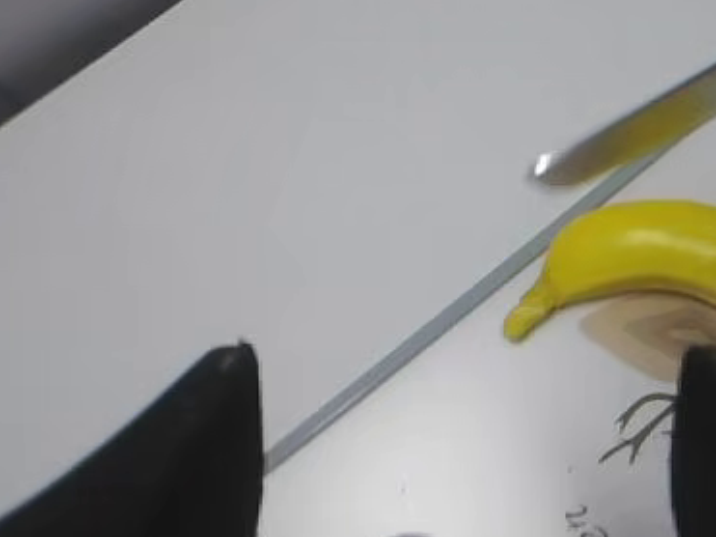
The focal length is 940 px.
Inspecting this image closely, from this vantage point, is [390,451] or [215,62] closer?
[390,451]

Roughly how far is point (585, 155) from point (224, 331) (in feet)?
0.562

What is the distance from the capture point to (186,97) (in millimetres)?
460

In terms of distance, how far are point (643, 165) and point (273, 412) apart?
0.600 feet

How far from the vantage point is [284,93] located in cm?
44.5

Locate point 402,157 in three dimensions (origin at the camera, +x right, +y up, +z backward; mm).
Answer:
(19, 49, -418)

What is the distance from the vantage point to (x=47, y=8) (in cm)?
46.3

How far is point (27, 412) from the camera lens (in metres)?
0.431

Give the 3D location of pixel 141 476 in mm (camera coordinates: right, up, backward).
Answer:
(-19, -18, -91)

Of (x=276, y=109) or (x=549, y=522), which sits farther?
(x=276, y=109)

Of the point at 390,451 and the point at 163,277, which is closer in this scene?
the point at 390,451

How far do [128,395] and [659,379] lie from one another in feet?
0.720

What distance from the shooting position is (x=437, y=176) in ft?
1.346

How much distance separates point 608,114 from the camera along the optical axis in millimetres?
396

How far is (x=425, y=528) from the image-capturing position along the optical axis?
1.196ft

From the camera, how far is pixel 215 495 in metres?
0.106

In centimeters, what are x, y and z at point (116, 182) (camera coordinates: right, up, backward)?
(-11.3, 4.1, -45.6)

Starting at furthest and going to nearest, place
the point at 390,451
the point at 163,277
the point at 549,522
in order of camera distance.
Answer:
the point at 163,277 → the point at 390,451 → the point at 549,522

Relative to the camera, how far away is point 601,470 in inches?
13.88

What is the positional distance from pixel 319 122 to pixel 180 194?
0.072 metres

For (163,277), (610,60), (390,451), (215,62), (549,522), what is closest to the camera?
(549,522)

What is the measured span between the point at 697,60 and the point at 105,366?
0.942 feet

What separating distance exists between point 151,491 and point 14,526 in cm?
1.1
